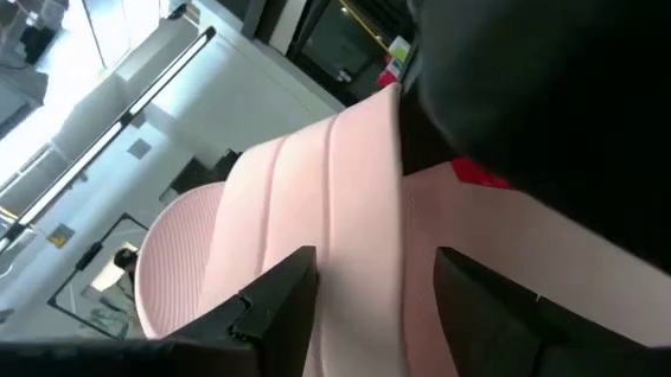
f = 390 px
A string stretched from the surface at (52, 184) to the surface at (294, 17) would measure 3.16 m.
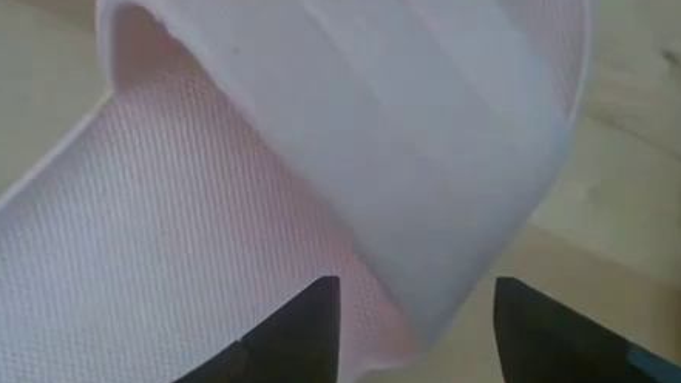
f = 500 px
A string stretched from the surface at (596, 133) to the surface at (482, 23) would measure 0.08 m.
